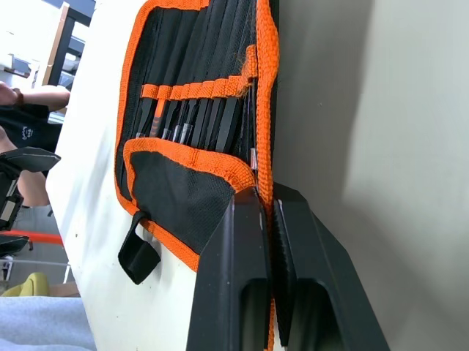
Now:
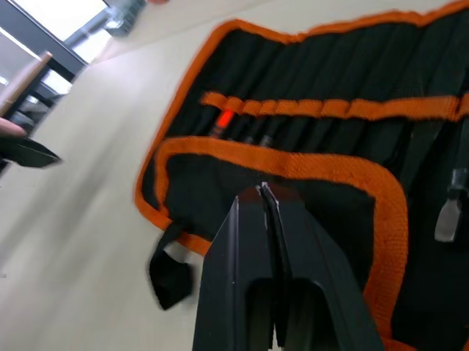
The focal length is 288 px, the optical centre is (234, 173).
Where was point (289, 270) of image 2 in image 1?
on the gripper
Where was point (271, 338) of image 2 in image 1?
on the gripper
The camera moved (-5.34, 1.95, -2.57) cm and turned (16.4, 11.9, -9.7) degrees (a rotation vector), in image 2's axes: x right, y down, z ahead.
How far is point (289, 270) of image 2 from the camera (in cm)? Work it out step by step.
Match in image 1: it moves with the camera, so can't triangulate
Depth ≈ 6.0 cm
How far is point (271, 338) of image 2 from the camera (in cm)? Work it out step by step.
Match in image 1: it moves with the camera, so can't triangulate
Depth ≈ 6.1 cm
